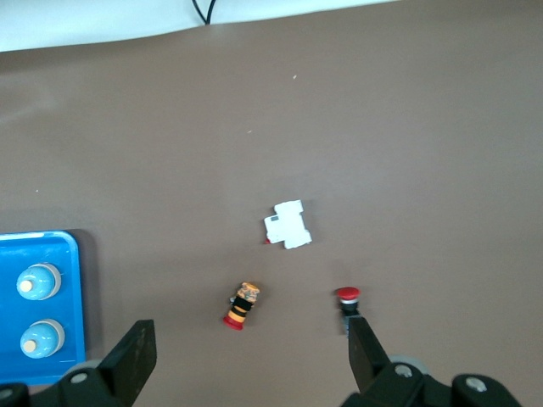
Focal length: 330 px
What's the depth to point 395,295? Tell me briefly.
From the viewpoint of this photo, point 395,295 is 583 mm away.

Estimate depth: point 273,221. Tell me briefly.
The depth of point 273,221 is 563 mm.

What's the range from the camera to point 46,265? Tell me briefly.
Seen from the camera, point 46,265 lies at a depth of 579 mm.

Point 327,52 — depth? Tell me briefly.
The distance between the lens and point 327,52 is 591 mm.

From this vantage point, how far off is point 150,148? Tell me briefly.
The camera sees point 150,148 at a depth of 596 mm.

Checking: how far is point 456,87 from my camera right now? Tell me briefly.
The distance from the camera to point 456,87 is 585 mm.

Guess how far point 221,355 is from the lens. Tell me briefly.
The range from the camera to point 221,355 is 588 mm.

